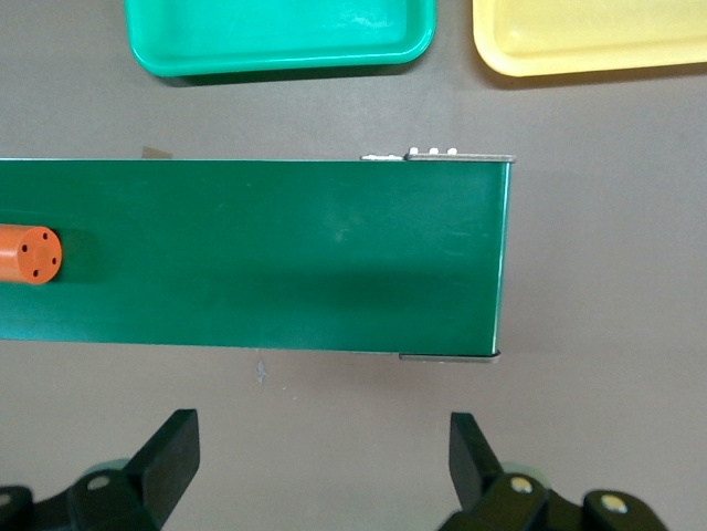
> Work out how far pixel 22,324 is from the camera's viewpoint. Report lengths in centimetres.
Its depth is about 35.9 cm.
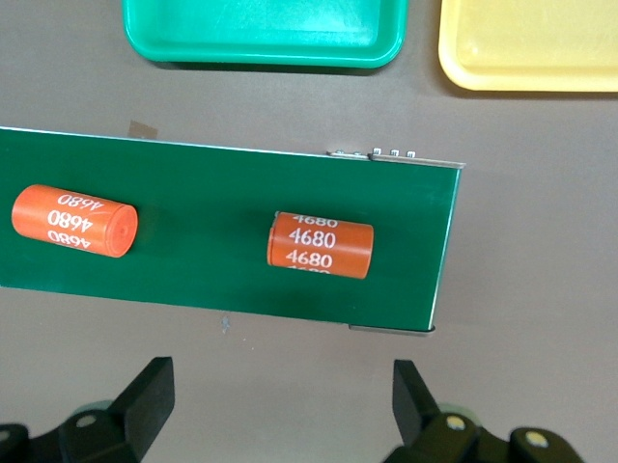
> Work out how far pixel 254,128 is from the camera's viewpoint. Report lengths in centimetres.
Its depth is about 37.7 cm.
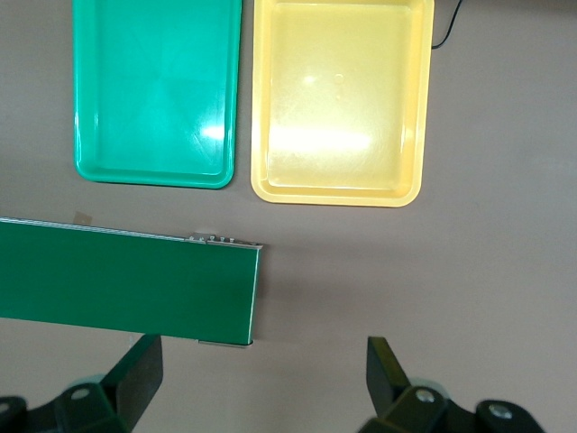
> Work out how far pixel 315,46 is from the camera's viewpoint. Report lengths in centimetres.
Its depth is about 54.6 cm.
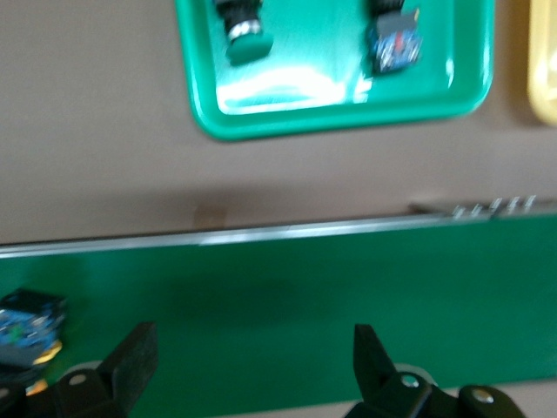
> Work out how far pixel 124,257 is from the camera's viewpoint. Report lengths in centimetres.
Its depth is about 24.2 cm.
